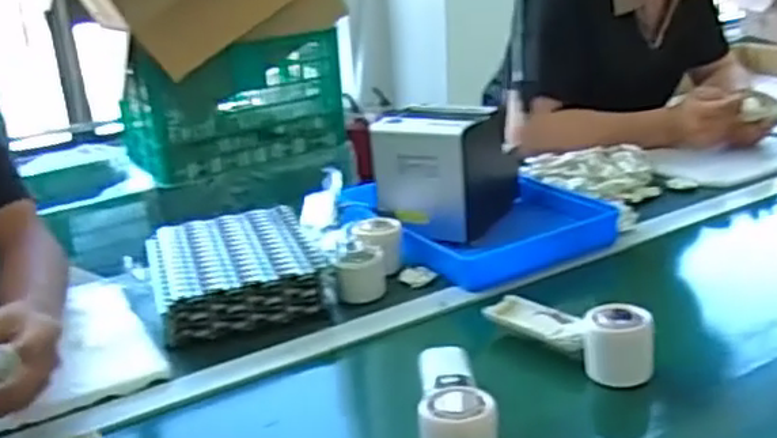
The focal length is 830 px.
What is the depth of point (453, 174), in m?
1.000
